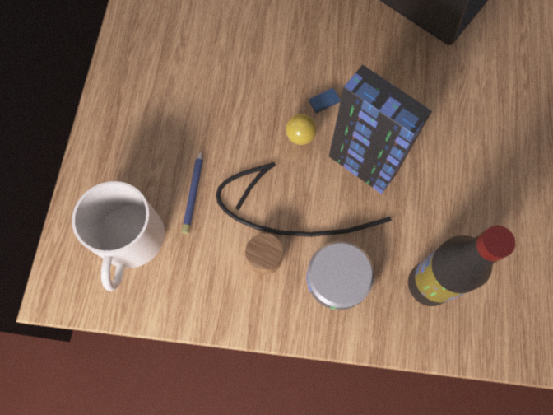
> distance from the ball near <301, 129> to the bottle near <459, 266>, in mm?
292 millimetres
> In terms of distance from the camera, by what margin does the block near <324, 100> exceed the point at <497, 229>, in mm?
288 millimetres
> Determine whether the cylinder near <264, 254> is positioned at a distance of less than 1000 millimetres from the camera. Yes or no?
yes
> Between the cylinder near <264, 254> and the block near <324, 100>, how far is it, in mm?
247 millimetres
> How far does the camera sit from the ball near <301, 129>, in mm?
703 millimetres
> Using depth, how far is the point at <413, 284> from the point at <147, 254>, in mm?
340 millimetres
